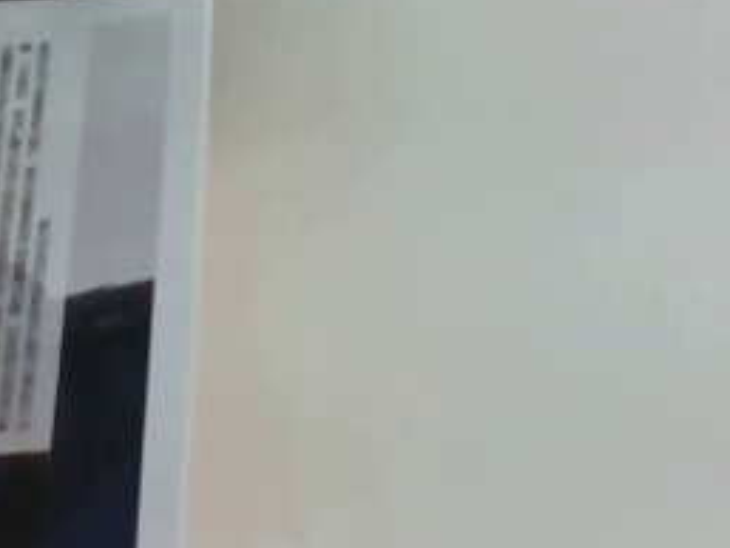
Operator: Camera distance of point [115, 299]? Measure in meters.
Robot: 0.335
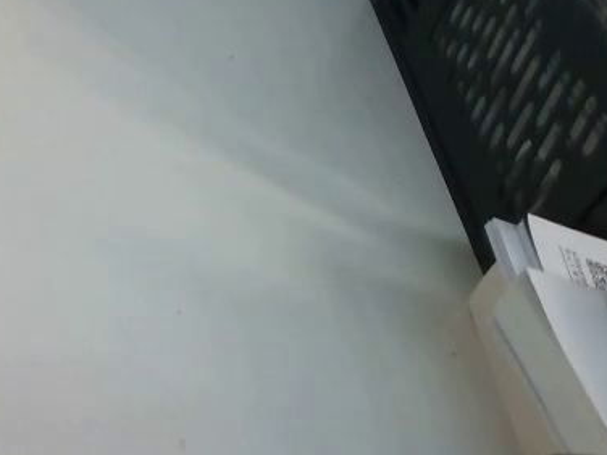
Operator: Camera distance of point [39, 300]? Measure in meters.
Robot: 0.301
